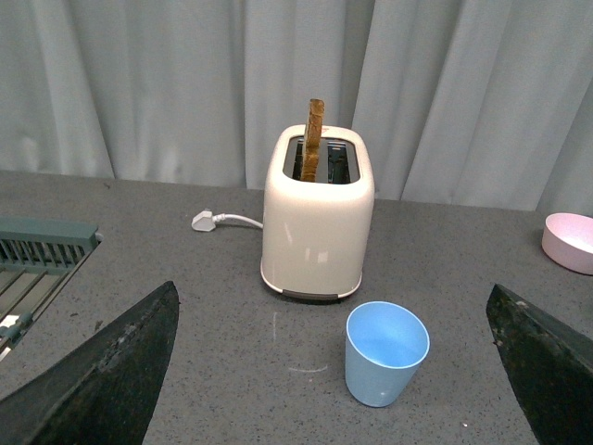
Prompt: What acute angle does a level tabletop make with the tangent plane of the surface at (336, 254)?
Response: Approx. 90 deg

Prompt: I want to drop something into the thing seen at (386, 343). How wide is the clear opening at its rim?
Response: Approx. 75 millimetres

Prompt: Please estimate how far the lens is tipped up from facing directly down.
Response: Approx. 57 deg

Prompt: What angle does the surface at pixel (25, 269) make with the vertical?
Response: Approx. 87 deg

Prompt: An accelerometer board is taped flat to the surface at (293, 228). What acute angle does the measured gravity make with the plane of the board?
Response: Approx. 3 deg

